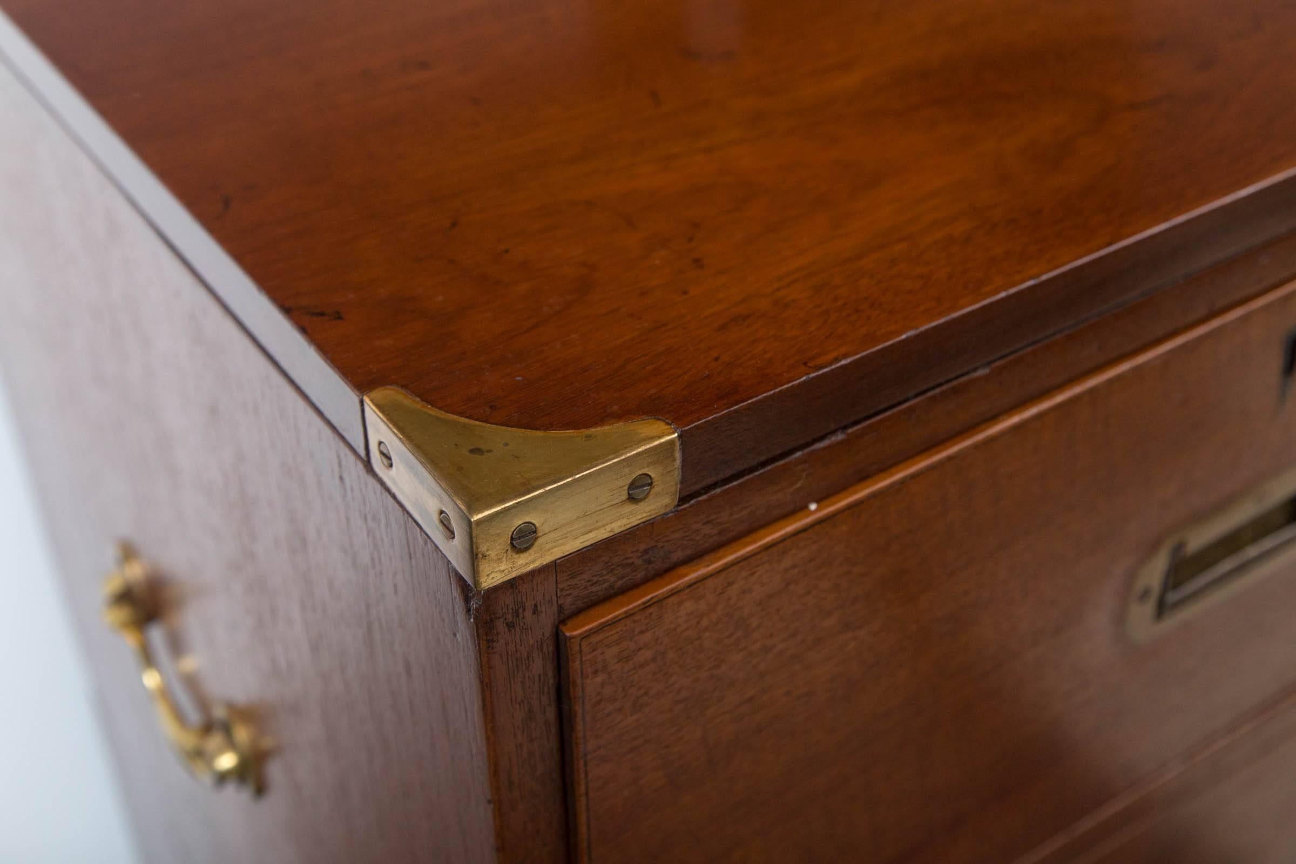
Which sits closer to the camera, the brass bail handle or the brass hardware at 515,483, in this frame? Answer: The brass hardware, it seems.
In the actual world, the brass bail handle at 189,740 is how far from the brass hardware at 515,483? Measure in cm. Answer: Estimated: 22.9 centimeters.
